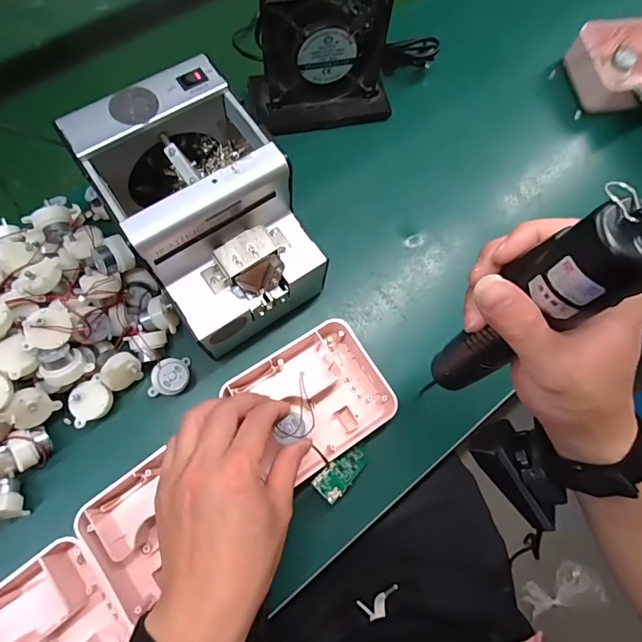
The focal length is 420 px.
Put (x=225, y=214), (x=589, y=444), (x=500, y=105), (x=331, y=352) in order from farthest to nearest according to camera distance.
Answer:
(x=500, y=105) → (x=331, y=352) → (x=225, y=214) → (x=589, y=444)

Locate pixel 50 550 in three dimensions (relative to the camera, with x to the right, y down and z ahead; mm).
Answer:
(-199, 167, 318)

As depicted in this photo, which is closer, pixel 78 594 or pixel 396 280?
pixel 78 594

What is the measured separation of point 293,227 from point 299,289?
0.062 meters

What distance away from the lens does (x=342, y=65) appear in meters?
0.427

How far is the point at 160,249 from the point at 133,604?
0.259 meters

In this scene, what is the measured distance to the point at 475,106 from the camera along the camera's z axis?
0.518 meters

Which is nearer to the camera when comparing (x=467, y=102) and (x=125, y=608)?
(x=125, y=608)

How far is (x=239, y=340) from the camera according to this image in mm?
392

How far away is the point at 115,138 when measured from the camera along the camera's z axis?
0.294m

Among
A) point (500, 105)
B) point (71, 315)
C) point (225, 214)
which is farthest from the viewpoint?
point (500, 105)

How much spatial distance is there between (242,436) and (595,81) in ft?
1.812

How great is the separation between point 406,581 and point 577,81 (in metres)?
0.606

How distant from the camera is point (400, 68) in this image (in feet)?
1.679

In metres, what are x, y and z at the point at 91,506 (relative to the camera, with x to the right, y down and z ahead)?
(-0.174, 0.139, 0.327)

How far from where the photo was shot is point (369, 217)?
474 millimetres

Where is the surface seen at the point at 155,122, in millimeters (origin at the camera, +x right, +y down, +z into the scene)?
(-121, -145, 301)

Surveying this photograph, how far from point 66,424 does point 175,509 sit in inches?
6.69

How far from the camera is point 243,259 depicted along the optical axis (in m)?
0.321

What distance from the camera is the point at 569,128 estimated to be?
50.8 cm

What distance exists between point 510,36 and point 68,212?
603 mm

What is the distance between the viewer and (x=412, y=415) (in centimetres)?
41.0

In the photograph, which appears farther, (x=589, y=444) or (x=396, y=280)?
(x=396, y=280)
